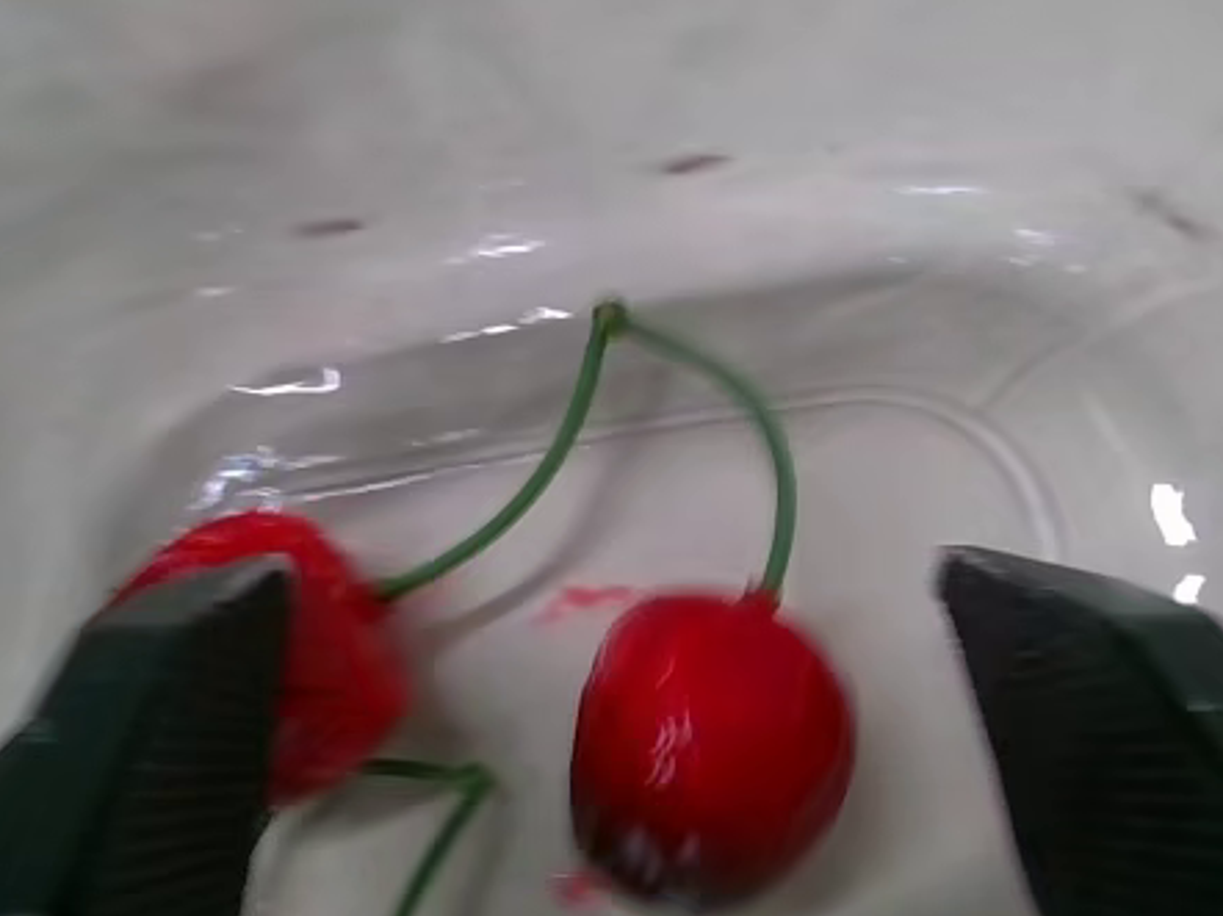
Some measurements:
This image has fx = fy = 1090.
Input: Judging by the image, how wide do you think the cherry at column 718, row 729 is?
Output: roughly 1.0 inches
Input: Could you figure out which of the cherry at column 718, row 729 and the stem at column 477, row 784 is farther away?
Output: the stem
